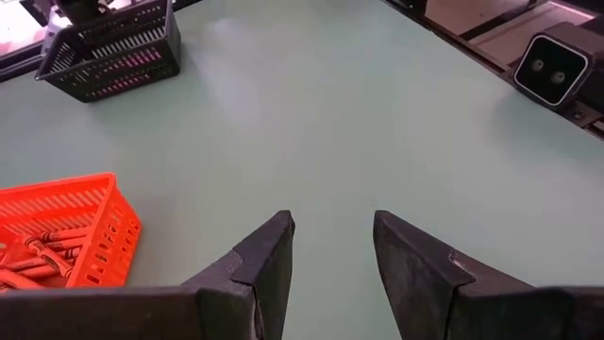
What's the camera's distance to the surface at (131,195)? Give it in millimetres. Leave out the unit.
278

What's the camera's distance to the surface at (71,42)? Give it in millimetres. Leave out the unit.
416

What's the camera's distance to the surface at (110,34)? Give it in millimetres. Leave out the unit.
431

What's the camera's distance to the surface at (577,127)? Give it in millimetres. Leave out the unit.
234

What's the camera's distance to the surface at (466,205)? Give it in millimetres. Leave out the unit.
215

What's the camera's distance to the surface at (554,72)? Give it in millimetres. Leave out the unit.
227

